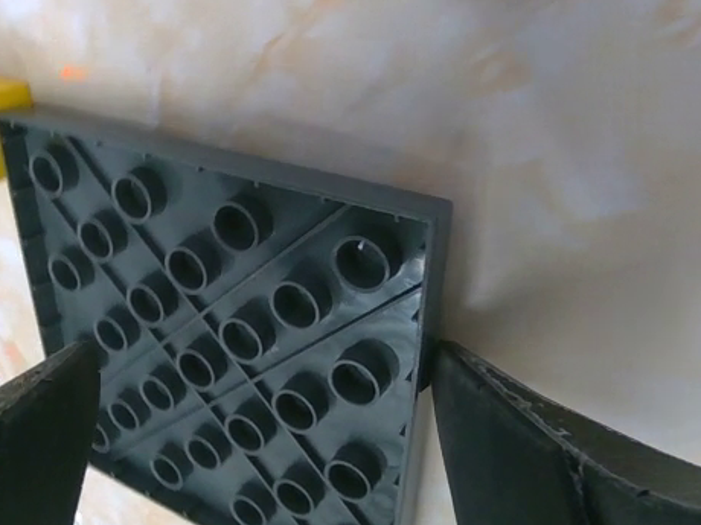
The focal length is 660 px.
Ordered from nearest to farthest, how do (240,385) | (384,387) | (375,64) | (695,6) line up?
(695,6) < (375,64) < (384,387) < (240,385)

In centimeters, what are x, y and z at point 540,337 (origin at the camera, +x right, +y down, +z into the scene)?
(3.8, 1.5, 14.0)

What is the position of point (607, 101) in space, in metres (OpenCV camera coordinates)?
(0.043, -0.027, 0.116)

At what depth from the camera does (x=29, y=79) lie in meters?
0.178

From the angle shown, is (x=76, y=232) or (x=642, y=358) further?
(x=76, y=232)

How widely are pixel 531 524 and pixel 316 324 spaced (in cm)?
6.9

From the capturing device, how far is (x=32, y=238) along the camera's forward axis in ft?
0.623

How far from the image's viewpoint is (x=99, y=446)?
22.1 cm

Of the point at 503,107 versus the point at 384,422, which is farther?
the point at 384,422

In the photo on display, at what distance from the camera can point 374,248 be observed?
0.136 metres

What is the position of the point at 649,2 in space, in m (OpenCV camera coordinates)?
(0.046, -0.041, 0.107)

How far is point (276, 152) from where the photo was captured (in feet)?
0.493

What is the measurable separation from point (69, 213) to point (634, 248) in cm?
14.4

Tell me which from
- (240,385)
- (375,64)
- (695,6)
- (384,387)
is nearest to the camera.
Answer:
(695,6)

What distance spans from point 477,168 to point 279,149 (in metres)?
0.045

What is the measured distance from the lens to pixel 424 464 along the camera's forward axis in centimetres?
17.0

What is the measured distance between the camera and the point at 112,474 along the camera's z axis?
222mm

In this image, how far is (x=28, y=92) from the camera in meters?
0.178

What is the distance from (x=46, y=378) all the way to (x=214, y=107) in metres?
0.074

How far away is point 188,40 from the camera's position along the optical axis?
148 mm

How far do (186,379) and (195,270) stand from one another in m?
0.034

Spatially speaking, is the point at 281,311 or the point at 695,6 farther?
the point at 281,311
